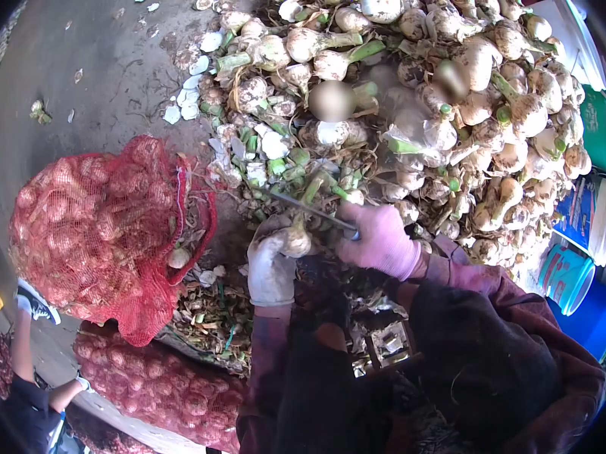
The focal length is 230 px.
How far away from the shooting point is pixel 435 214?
0.38 m

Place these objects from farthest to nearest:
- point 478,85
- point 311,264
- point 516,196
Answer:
1. point 311,264
2. point 516,196
3. point 478,85

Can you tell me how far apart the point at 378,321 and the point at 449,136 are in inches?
18.26

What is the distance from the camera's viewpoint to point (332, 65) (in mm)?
256

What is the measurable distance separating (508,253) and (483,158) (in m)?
0.43

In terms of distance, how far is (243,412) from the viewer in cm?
24.3

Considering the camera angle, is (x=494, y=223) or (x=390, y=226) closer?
(x=390, y=226)

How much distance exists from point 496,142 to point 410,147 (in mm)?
114

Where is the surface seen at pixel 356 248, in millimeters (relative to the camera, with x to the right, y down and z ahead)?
(64, 26, 272)

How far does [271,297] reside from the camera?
0.945ft

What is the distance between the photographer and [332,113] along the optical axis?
0.959 ft

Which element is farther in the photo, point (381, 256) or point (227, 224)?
point (227, 224)

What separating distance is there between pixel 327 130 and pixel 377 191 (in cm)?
18.0

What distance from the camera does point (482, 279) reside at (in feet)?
0.76

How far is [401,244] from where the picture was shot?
257 mm

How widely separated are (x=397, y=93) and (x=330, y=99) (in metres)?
0.10

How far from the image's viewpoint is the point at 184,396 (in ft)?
1.38

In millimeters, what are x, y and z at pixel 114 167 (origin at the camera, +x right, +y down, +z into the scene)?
(-344, -106, 308)

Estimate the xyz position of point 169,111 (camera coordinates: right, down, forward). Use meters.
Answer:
(-0.251, -0.215, 0.343)

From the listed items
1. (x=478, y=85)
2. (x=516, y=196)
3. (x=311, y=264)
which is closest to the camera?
(x=478, y=85)

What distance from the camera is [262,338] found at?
11.24 inches

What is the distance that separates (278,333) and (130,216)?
0.977 feet

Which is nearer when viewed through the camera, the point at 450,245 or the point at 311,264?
the point at 450,245
